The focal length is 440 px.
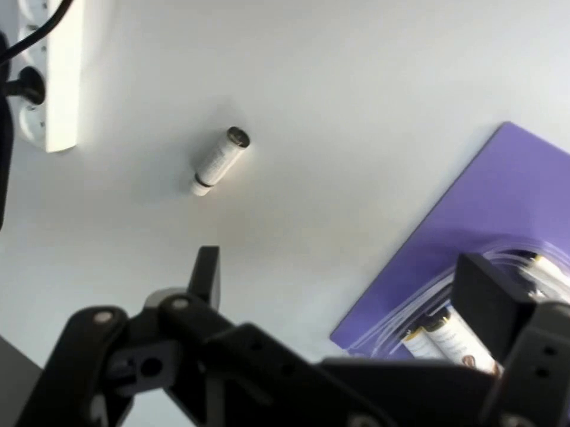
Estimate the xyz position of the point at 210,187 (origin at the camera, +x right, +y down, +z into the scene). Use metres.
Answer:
(-0.075, -0.027, 0.435)

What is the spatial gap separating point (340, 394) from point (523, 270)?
307 mm

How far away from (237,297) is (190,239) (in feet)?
0.276

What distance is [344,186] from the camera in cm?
39.3

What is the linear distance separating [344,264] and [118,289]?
0.322 m

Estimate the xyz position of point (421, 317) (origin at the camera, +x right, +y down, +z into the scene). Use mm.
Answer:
(115, 89, 379)

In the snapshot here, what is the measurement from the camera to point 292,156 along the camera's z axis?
15.88 inches

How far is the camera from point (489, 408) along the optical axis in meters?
0.076

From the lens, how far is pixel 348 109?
1.210 ft

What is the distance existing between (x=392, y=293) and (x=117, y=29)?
37.5 centimetres

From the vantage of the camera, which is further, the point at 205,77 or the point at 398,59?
the point at 205,77

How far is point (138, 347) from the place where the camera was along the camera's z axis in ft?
0.353

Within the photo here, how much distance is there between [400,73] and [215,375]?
30.8 centimetres

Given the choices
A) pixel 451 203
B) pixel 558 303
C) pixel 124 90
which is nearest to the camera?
pixel 558 303

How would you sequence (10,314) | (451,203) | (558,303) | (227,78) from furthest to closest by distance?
1. (10,314)
2. (227,78)
3. (451,203)
4. (558,303)

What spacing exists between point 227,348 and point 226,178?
0.359 metres

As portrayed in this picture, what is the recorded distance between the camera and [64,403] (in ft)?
0.258

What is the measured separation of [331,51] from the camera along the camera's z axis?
36.0 centimetres

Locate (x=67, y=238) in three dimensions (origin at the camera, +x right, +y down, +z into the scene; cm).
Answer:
(-29.8, 3.5, 57.9)

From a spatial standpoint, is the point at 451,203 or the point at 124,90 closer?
the point at 451,203

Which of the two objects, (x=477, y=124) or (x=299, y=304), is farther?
(x=299, y=304)

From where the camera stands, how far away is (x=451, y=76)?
1.090 feet

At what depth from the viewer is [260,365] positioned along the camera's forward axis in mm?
86
